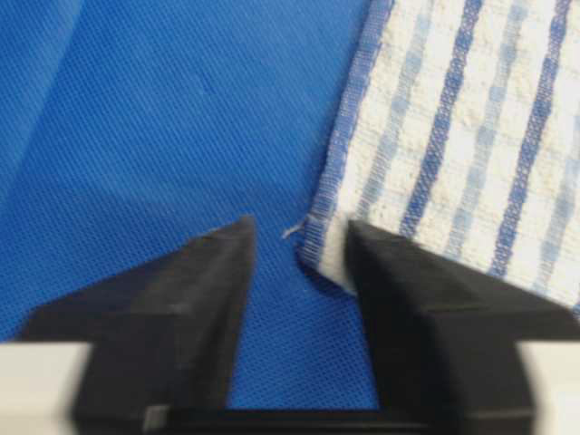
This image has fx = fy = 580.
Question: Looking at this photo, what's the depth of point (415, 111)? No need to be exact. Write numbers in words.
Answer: One hundred sixty-two millimetres

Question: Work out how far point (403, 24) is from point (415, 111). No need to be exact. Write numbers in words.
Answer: Twenty-six millimetres

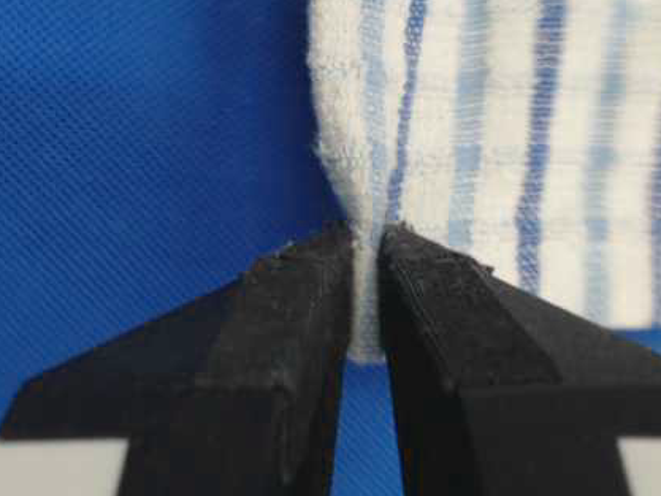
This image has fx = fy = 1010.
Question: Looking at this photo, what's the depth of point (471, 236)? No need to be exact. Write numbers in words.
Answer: One hundred eighty-eight millimetres

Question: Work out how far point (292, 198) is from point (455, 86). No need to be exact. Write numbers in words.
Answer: Thirty-seven millimetres

